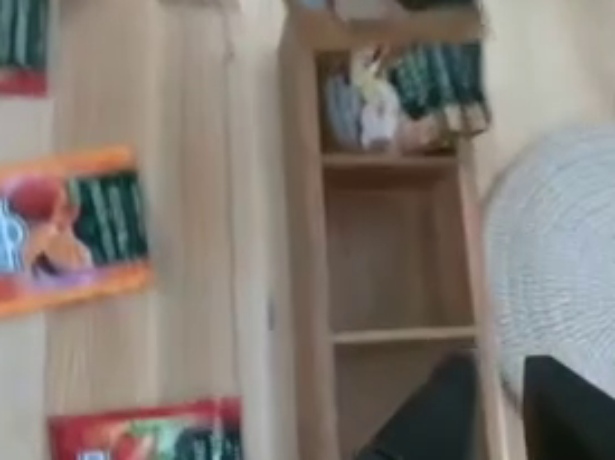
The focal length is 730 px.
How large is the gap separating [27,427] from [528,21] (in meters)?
0.329

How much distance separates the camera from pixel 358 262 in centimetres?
34.5

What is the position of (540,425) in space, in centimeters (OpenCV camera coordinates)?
(2.9, 2.5, 8.8)

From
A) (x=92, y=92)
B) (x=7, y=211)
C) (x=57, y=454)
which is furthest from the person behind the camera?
(x=92, y=92)

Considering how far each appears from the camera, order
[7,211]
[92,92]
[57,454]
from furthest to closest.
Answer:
[92,92] > [7,211] > [57,454]

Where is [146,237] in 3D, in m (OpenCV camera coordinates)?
(-0.069, 0.004, 0.336)

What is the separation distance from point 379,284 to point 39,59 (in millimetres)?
185

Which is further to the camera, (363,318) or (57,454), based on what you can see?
(363,318)

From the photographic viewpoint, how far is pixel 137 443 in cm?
31.0

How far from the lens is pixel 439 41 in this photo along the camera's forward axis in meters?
0.226

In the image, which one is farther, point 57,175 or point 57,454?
point 57,175

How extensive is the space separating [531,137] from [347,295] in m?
0.141

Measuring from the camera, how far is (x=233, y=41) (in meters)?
0.374

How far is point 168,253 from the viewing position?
338mm

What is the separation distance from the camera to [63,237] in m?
0.330

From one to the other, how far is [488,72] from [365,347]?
172 mm

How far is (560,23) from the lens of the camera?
0.415 meters

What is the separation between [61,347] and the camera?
0.319 m

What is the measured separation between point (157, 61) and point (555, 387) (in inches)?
12.19

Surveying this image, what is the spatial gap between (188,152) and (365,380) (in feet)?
0.440

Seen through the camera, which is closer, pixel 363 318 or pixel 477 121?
pixel 477 121

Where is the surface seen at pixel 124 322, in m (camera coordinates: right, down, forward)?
(-0.076, 0.040, 0.326)

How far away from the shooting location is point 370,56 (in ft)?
1.104
